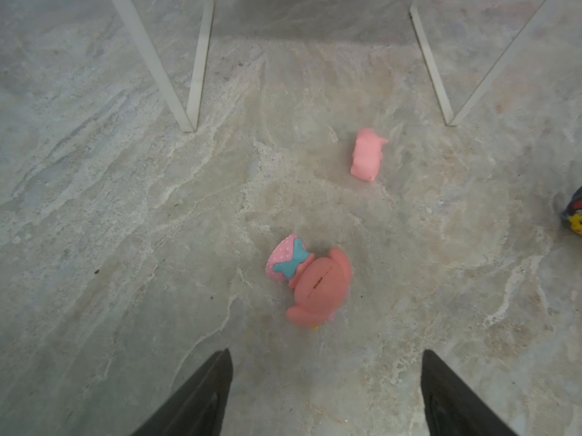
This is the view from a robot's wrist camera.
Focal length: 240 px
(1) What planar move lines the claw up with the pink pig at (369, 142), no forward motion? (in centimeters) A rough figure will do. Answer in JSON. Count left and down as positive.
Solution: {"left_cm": -4, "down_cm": -5}
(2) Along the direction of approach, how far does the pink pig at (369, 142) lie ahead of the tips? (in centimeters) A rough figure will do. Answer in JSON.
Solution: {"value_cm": 17}
